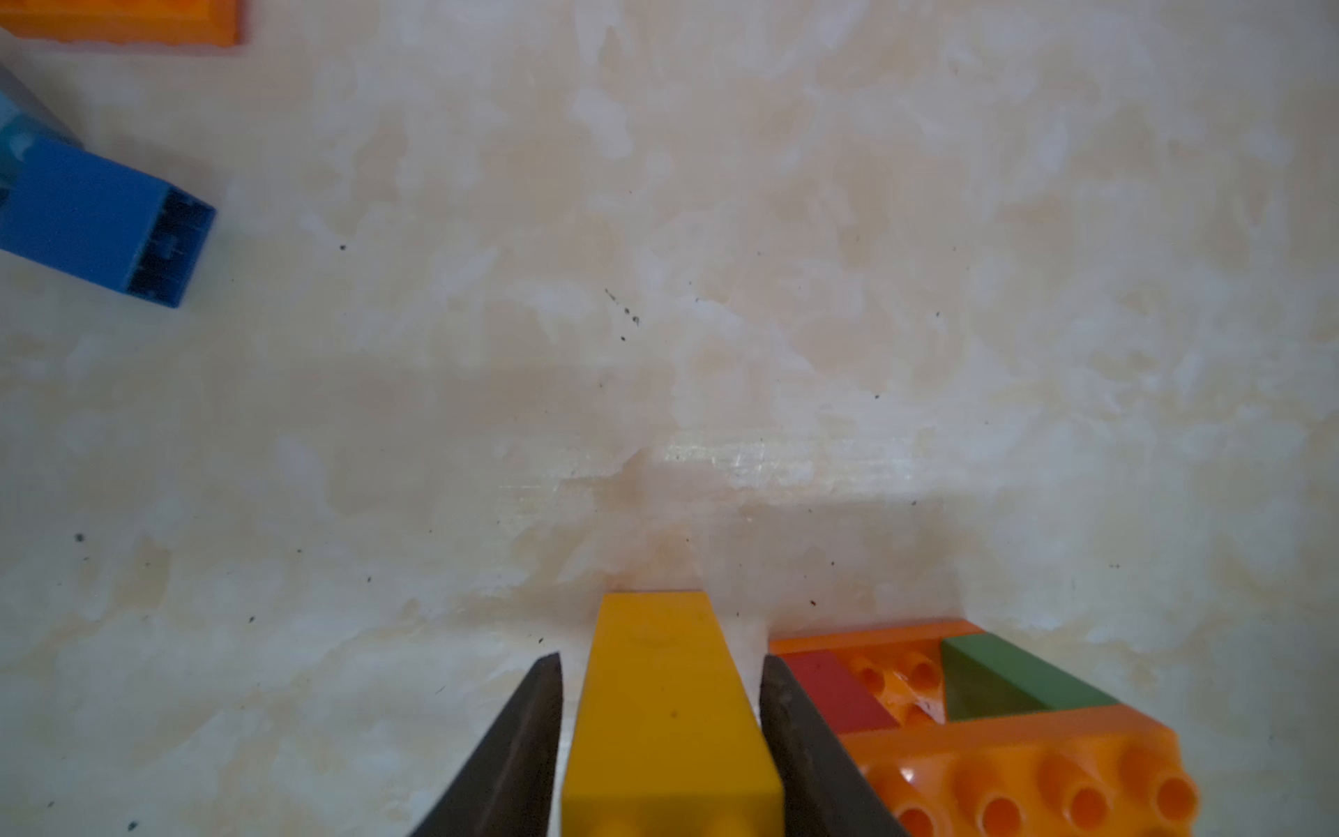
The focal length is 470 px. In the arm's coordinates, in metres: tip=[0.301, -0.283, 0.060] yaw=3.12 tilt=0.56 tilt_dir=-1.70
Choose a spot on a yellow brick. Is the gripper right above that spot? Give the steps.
Yellow brick: pixel (668, 710)
Spot straight below the gripper: (661, 674)
Gap right in the picture ≈ 0.000 m
Gap up in the picture ≈ 0.000 m
Picture right, in the arm's axes = (cos(yaw), sin(yaw)) = (cos(3.12), sin(3.12)) = (-1.000, 0.022)
Picture up, in the arm's axes = (-sin(yaw), cos(yaw)) = (-0.022, -1.000)
Move = gap right × picture right + gap up × picture up = 0.000 × (-1.000, 0.022) + 0.000 × (-0.022, -1.000) = (0.000, 0.000) m
Goal = tip + move = (0.301, -0.283) + (0.000, 0.000) = (0.301, -0.283) m
Distance to move = √(0.000² + 0.000²) = 0.000 m
Lined up (within 0.02 m)? 0.000 < 0.02, so yes
